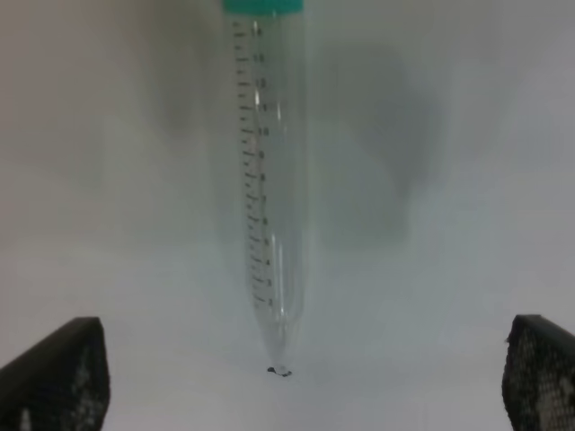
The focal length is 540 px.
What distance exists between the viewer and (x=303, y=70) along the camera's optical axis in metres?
0.161

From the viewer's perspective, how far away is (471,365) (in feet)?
0.603

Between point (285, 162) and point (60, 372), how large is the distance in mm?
93

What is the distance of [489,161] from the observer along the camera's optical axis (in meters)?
0.166

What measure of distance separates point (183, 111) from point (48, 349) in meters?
0.088

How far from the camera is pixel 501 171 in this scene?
16.7 cm

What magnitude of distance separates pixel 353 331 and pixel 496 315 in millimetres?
47

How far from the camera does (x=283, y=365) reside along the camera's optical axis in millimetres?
186

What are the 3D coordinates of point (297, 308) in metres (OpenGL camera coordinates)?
(0.004, -0.030, -0.180)

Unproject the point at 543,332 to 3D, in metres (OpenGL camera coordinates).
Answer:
(0.050, -0.022, -0.107)

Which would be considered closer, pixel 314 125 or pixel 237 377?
pixel 314 125

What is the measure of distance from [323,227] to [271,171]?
2.5 centimetres

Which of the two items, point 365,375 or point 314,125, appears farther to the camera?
point 365,375

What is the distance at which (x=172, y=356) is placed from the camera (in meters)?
0.186

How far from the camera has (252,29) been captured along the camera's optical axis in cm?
15.8

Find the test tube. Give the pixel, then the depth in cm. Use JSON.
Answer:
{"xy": [269, 179], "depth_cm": 17.0}

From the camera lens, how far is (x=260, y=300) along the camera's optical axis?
180 mm
